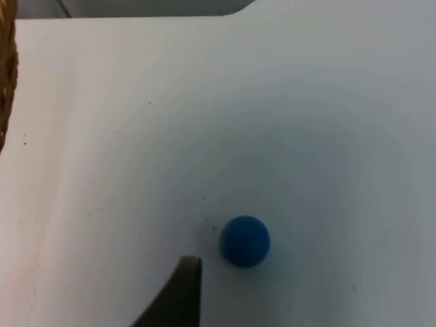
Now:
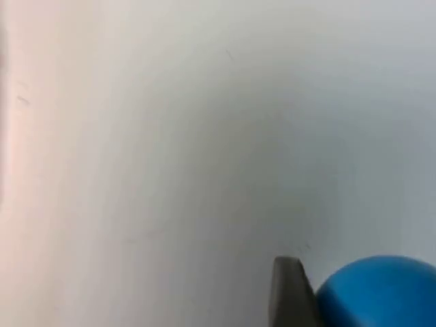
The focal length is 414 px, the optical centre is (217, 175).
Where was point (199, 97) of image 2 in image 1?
[134, 127]
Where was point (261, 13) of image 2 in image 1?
[165, 80]
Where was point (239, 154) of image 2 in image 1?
[160, 155]
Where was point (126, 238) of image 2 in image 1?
[94, 214]
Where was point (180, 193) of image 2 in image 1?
[126, 183]
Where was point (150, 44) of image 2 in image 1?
[104, 104]
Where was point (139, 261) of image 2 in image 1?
[103, 227]
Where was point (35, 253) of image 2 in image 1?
[36, 233]
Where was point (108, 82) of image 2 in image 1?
[80, 127]
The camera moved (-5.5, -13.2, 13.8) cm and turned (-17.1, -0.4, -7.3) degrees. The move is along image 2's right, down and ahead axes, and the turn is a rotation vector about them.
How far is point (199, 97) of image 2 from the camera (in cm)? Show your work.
Same point in image 1: (134, 127)
Lens distortion: small
Without the rotation = (134, 127) rotated by (17.1, 0.4, 7.3) degrees = (146, -18)
Shift in y = -18 - 97 = -115 px
Pixels from centre = -18 - 175 = -193 px
Depth = (focal length * move down - pixels from centre * move ahead) / shift = (414 * (-13.2) - (-193) * 13.8) / (-115) = (-5464.8 - (-2663.4)) / (-115) = -2801.4 / (-115) = 24.4 cm
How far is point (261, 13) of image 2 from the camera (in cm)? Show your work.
Same point in image 1: (165, 80)
Lens distortion: small
Without the rotation = (165, 80) rotated by (17.1, 0.4, 7.3) degrees = (184, -71)
Shift in y = -71 - 13 = -84 px
Pixels from centre = -71 - 175 = -246 px
Depth = (focal length * move down - pixels from centre * move ahead) / shift = (414 * (-13.2) - (-246) * 13.8) / (-84) = (-5464.8 - (-3394.8)) / (-84) = -2070 / (-84) = 24.6 cm
